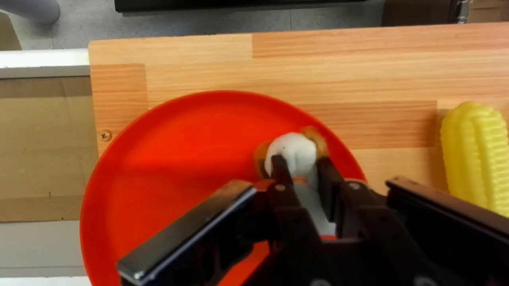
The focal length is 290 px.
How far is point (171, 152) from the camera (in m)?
0.196
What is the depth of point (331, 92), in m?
0.193
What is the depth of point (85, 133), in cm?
30.0
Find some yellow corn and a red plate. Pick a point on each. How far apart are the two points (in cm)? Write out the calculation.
Yellow corn: at (474, 140), depth ≈ 16.0 cm
Red plate: at (183, 150), depth ≈ 19.6 cm
Gap across the image ≈ 16.9 cm
Depth gap = 19.6 - 16.0 = 3.6 cm
Straight-line distance = √(gap across the image² + depth gap²) = √(16.9² + 3.6²) = 17.3 cm
